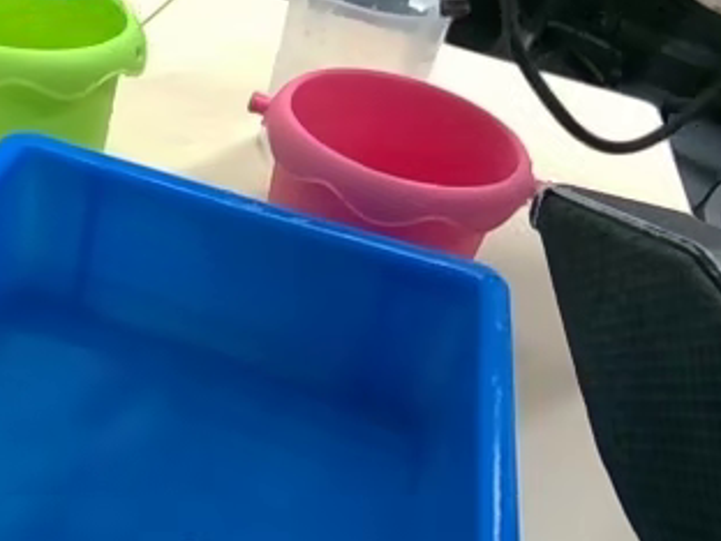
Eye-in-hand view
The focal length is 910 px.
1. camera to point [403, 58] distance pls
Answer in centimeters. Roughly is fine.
46 centimeters
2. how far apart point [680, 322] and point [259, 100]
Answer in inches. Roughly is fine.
12 inches
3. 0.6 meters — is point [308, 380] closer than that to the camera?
yes
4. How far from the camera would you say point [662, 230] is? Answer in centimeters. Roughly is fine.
8 centimeters
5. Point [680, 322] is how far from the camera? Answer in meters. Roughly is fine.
0.08 meters
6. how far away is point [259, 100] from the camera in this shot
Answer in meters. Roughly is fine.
0.37 meters
